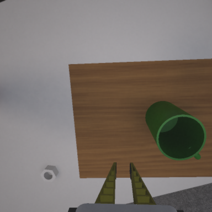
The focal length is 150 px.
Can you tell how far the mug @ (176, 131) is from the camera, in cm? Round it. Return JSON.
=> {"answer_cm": 30}
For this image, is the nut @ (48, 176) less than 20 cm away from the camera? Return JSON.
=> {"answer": false}
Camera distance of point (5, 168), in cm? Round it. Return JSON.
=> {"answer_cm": 39}
